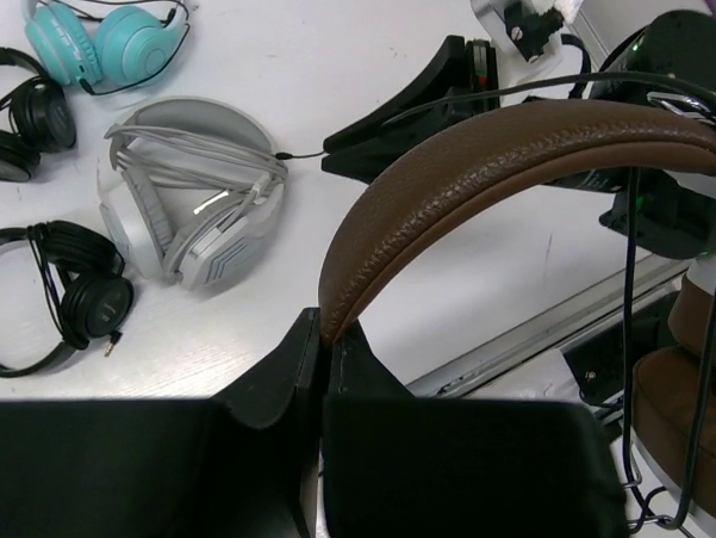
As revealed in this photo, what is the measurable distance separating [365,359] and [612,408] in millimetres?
573

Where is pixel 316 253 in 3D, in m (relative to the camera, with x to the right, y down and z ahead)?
(-0.049, -0.018, 0.554)

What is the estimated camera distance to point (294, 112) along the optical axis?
59.5 centimetres

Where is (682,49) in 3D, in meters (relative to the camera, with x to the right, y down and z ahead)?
(0.159, -0.108, 0.230)

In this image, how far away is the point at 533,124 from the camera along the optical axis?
0.329ft

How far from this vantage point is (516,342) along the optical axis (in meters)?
0.58

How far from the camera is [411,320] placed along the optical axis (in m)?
0.56

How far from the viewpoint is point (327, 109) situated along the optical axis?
606mm

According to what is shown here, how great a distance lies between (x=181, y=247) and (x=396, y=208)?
0.36 metres

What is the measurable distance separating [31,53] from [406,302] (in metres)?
0.54

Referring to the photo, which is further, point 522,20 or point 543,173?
point 522,20

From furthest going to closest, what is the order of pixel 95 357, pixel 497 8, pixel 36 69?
pixel 36 69
pixel 95 357
pixel 497 8

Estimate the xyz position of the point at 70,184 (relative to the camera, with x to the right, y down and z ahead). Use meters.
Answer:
(-0.323, -0.095, 0.517)

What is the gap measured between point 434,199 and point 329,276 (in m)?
0.03

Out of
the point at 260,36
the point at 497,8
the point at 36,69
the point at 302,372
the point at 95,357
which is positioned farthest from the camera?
the point at 260,36

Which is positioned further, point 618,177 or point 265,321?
point 265,321

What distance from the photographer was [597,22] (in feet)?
2.45

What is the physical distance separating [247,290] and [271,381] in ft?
1.48

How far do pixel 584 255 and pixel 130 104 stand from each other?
60.8 cm

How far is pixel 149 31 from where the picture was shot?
0.51m

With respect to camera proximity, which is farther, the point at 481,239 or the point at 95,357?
the point at 481,239

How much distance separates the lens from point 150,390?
0.48 metres

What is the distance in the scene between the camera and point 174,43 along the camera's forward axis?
1.797 feet
